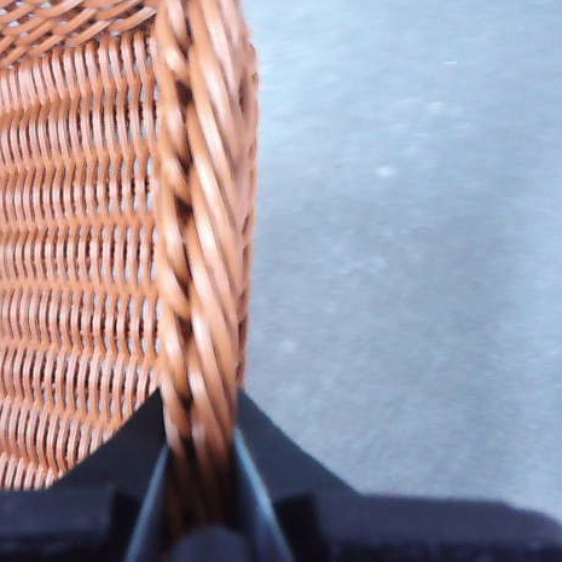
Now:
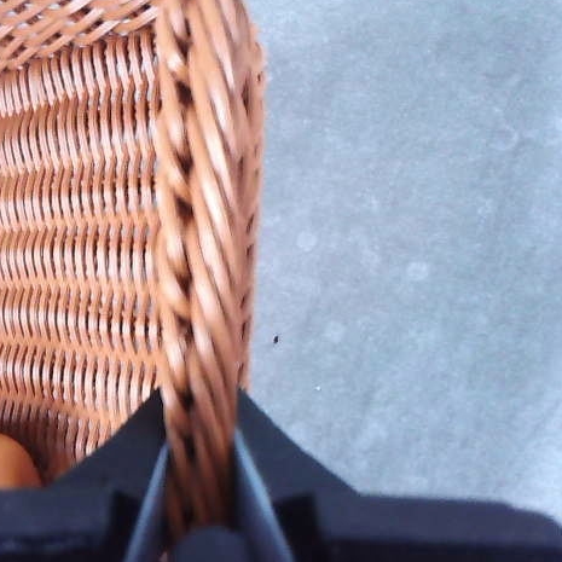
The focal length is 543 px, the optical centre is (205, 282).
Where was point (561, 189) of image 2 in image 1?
[378, 299]
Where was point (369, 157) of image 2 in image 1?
[259, 269]
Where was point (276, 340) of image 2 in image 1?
hidden
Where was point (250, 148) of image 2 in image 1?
moved
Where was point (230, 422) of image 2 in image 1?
on the gripper
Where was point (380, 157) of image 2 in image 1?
[266, 270]
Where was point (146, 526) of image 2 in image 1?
on the gripper
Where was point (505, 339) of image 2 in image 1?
[343, 394]
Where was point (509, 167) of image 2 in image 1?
[347, 283]
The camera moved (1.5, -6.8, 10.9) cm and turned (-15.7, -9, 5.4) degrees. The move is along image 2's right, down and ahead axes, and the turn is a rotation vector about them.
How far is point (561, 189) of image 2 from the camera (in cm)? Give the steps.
Same point in image 1: (378, 299)
Lens distortion: small
Corrected for the turn = (378, 299) rotated by (15.7, 9, -5.4) degrees = (480, 121)
Shift in x = 480 - 561 = -81 px
Pixels from centre = 480 - 205 = 275 px
Depth = (focal length * move right - pixels from centre * move ahead) / shift = (543 * 1.5 - 275 * 10.9) / (-81) = (814.5 - 2997.5) / (-81) = -2183 / (-81) = 27.0 cm
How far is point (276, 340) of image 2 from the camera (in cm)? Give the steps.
Same point in image 1: hidden, so can't triangulate
Estimated depth: about 31.1 cm
